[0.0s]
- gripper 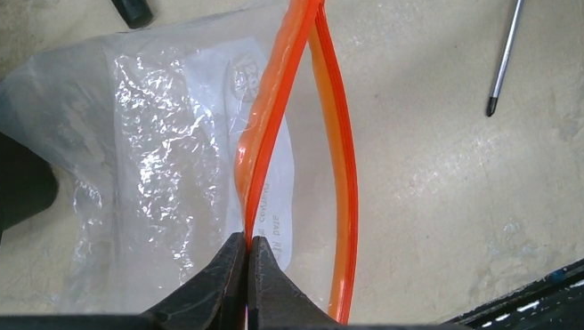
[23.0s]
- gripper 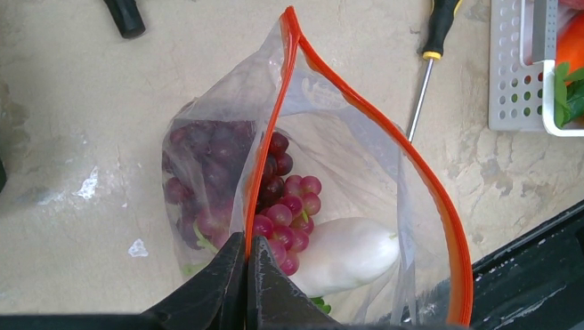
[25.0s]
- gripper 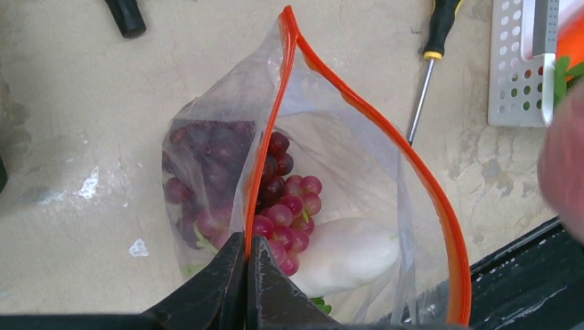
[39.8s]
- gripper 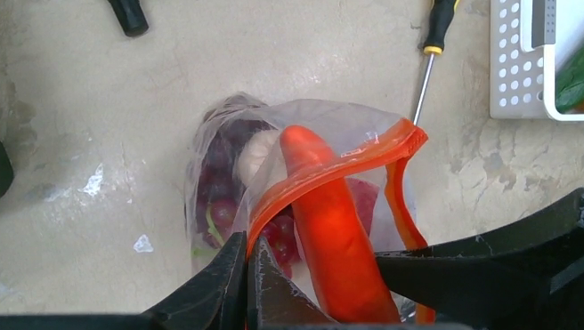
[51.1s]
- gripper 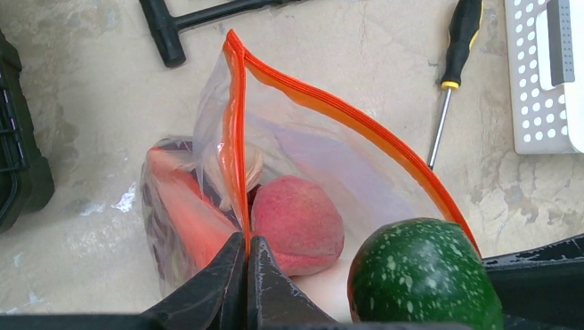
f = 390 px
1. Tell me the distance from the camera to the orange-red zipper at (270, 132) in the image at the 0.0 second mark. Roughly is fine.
Roughly 14 centimetres.
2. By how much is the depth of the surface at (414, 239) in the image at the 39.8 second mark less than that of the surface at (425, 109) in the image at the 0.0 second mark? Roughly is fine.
10 centimetres.
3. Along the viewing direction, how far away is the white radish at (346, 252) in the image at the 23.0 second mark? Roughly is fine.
Roughly 28 centimetres.
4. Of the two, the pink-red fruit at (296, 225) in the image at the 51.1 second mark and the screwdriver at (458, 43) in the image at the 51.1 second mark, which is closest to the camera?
The pink-red fruit.
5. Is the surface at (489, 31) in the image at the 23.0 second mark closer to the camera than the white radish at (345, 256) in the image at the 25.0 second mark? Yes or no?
No.
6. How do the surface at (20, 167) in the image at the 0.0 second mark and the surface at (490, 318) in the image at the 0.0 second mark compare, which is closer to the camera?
The surface at (20, 167) in the image at the 0.0 second mark.
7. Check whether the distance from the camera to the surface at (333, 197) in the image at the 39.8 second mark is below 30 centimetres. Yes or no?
Yes.
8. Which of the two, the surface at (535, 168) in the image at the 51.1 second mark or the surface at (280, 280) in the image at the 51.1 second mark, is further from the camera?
The surface at (535, 168) in the image at the 51.1 second mark.
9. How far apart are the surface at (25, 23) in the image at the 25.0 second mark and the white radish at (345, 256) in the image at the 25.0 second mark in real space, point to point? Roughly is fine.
Roughly 32 centimetres.
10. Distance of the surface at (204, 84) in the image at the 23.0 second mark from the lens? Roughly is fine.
Roughly 35 centimetres.
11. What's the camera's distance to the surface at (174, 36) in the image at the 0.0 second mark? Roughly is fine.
Roughly 31 centimetres.
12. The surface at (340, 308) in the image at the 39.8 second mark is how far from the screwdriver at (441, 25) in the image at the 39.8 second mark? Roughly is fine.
Roughly 32 centimetres.
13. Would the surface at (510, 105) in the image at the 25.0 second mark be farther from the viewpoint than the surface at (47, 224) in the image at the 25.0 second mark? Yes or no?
Yes.
